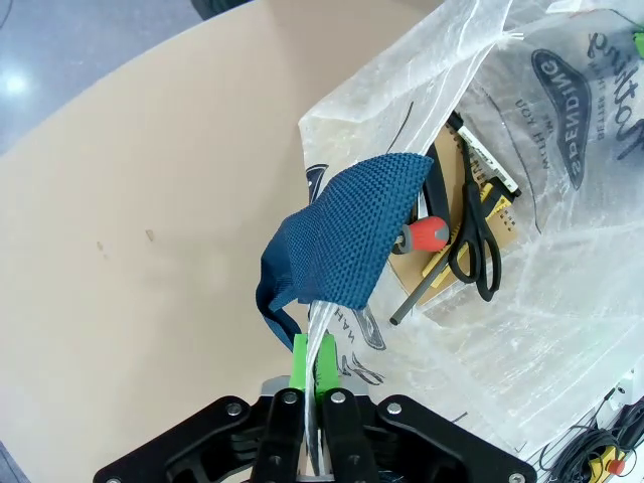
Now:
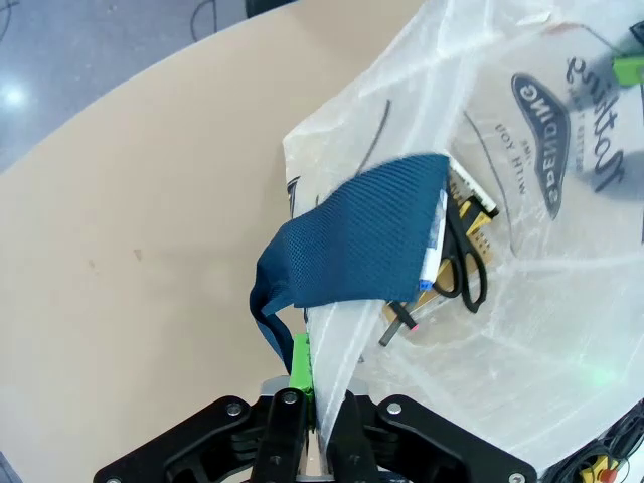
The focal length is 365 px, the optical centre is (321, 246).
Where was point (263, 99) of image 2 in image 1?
[282, 75]
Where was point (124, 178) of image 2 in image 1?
[135, 157]
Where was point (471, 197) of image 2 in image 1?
[493, 178]
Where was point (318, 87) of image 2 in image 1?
[339, 64]
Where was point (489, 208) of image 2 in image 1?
[512, 188]
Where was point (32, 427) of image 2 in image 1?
[36, 421]
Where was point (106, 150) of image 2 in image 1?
[115, 128]
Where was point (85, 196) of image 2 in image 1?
[92, 176]
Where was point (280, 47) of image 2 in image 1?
[299, 23]
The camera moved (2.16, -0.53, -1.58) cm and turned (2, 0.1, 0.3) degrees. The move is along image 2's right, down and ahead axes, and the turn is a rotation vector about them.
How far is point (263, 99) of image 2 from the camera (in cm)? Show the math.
Same point in image 1: (282, 75)
Lens distortion: too large to triangulate
Estimated depth ≈ 37.6 cm
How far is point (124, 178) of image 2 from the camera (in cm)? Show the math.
Same point in image 1: (135, 157)
Lens distortion: too large to triangulate
Estimated depth ≈ 35.1 cm
